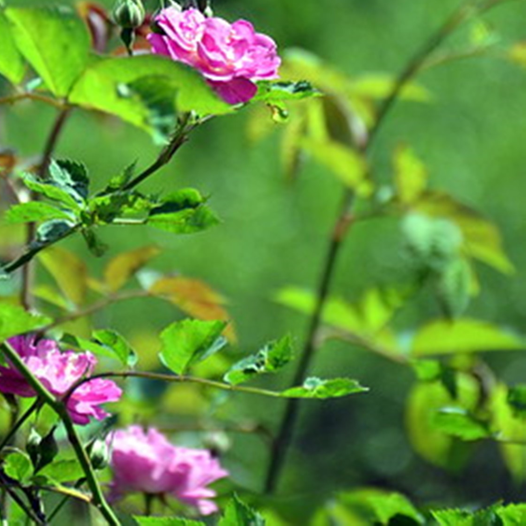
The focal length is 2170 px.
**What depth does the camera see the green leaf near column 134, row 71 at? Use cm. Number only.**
69.8

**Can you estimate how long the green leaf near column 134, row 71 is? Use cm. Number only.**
5.0

